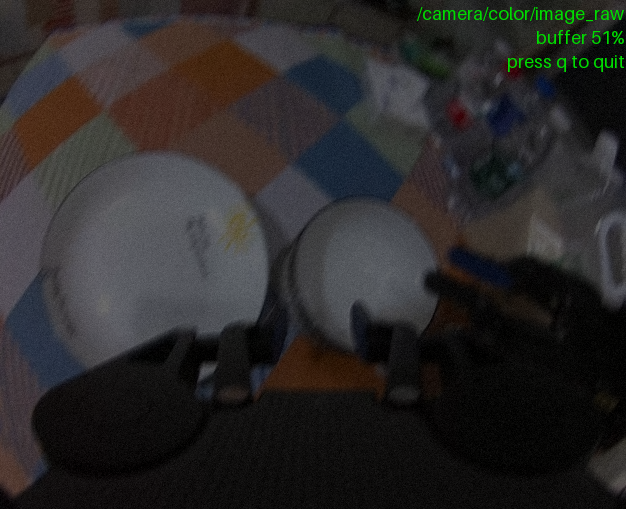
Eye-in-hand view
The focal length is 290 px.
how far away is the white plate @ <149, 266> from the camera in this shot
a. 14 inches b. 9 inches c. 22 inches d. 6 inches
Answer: b.
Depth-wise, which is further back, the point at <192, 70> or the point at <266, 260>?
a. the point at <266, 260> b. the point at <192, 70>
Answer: b.
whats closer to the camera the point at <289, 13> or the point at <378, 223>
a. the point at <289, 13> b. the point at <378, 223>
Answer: b.
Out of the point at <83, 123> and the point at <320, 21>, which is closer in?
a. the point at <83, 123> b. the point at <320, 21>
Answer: a.
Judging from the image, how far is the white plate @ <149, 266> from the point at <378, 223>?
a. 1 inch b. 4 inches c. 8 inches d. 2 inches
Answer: c.
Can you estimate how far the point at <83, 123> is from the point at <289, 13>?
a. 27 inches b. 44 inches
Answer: b.
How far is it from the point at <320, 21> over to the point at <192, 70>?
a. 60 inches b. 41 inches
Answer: b.
